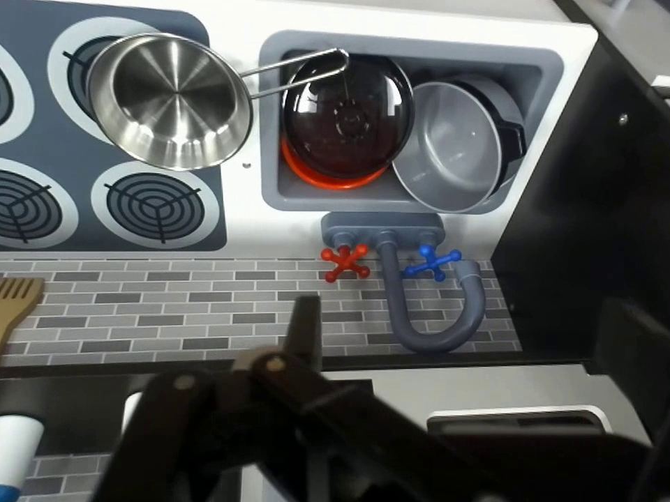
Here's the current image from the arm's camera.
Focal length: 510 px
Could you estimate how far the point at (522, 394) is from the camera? 34.9 cm.
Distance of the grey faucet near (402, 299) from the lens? 47.1 cm.
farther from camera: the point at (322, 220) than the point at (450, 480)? Yes.
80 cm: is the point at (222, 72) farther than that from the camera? No.
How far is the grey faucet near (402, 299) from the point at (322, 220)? 12.3 cm.
